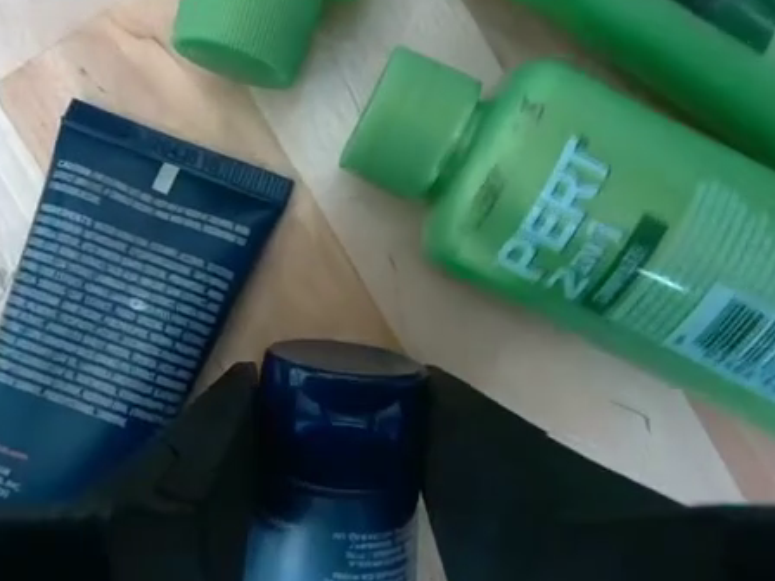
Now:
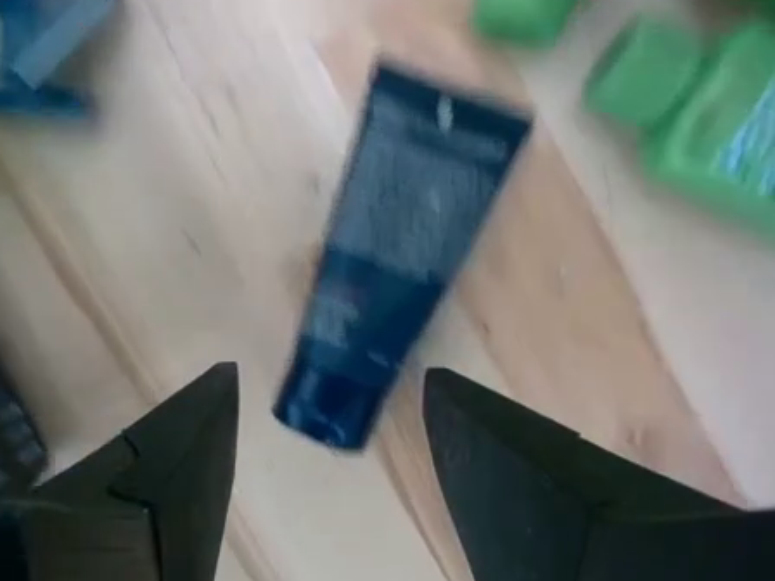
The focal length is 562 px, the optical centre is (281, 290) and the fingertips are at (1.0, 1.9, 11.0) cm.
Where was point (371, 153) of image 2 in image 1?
[47, 234]
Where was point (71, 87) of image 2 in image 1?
out of view
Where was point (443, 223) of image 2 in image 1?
[154, 335]
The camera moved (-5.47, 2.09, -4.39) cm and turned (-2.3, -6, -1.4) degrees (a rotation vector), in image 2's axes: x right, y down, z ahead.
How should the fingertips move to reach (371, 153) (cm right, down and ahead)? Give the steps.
Match in image 1: (47, 234)
Lens distortion: small
Without the rotation = (47, 234) rotated by (2.3, 6, 1.4) degrees = (114, 209)
Parallax in x = 114 - 371 = -257 px
Pixels from centre = 114 - 281 = -167 px
Depth = (focal length × move right - pixels from centre × move ahead) / parallax = (562 × (-5.47) - (-167) × (-4.39)) / (-257) = (-3074.14 - 733.13) / (-257) = -3807.27 / (-257) = 14.8 cm
Right of the camera = (x - centre x) × depth / focal length = (371 - 281) × 14.8 / 562 = 2.4 cm
Down from the camera = (y - centre y) × depth / focal length = (153 - 290) × 14.8 / 562 = -3.6 cm
From the fingertips = (right, down, depth) - fingertips = (2.4, -3.6, 14.8) - (1.0, 1.9, 11.0) = (1.4, -5.5, 3.8) cm
Would closing now pinch that exact spot? no
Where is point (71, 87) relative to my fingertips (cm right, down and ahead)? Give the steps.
Match in image 1: out of view, so can't triangulate
Depth ≈ 16.6 cm
Right of the camera = (x - centre x) × depth / focal length = (71 - 281) × 16.6 / 562 = -6.2 cm
Down from the camera = (y - centre y) × depth / focal length = (87 - 290) × 16.6 / 562 = -6.0 cm
From the fingertips = (right, down, depth) - fingertips = (-6.2, -6.0, 16.6) - (1.0, 1.9, 11.0) = (-7.2, -7.9, 5.6) cm
Would closing now pinch that exact spot? no
